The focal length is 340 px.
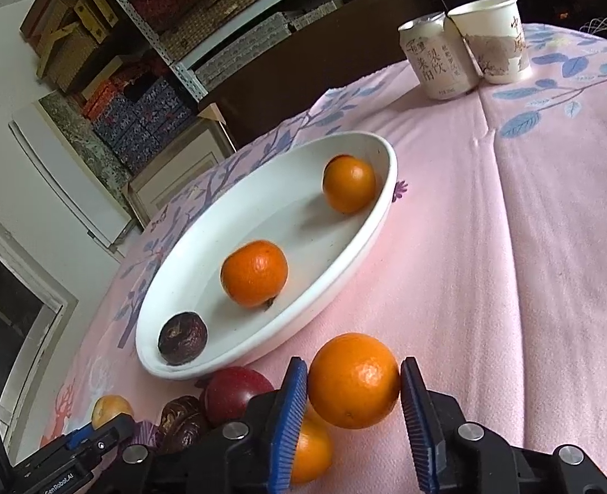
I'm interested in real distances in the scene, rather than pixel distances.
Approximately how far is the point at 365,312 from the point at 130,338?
315mm

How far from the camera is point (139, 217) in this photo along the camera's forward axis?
149.7cm

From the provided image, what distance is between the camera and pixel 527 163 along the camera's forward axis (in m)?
0.177

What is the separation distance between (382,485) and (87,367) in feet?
1.494

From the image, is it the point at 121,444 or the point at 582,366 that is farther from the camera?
the point at 121,444

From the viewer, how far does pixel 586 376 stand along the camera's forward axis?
0.276ft

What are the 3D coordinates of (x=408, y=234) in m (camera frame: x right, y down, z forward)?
(0.064, -0.008, 0.203)

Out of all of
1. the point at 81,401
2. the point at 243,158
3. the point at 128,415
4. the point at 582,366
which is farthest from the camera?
the point at 243,158

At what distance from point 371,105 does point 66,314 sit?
1.361 m

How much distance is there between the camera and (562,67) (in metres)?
0.218

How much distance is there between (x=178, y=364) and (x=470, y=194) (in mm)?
224

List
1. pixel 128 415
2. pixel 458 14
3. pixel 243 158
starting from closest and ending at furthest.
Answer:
pixel 128 415 < pixel 458 14 < pixel 243 158

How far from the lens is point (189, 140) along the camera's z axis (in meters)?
1.241

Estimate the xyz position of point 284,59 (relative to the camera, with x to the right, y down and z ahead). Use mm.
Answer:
(-83, -638, 1037)

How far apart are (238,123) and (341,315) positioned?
1168 mm

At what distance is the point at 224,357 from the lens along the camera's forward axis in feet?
0.530

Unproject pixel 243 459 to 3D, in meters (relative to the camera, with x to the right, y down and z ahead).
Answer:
(-0.016, 0.048, 0.068)

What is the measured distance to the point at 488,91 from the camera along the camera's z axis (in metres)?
0.271

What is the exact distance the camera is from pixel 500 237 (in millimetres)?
156

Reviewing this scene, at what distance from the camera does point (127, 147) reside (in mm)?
1457

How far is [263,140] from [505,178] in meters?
0.450

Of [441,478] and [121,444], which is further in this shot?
[121,444]

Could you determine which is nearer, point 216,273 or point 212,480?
point 212,480
